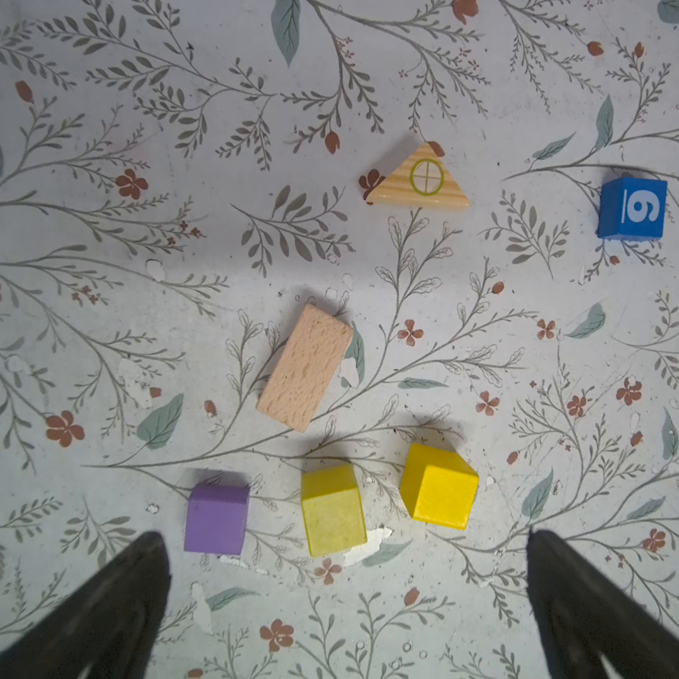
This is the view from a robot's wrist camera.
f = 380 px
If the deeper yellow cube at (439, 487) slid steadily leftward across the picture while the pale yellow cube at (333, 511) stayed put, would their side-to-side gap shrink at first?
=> yes
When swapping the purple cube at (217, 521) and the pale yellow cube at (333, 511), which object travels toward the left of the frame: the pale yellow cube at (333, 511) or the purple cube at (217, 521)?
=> the pale yellow cube
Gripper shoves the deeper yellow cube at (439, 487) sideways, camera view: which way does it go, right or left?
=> right
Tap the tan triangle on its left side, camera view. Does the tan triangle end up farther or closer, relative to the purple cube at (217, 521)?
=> farther
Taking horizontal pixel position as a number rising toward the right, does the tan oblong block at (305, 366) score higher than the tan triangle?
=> no
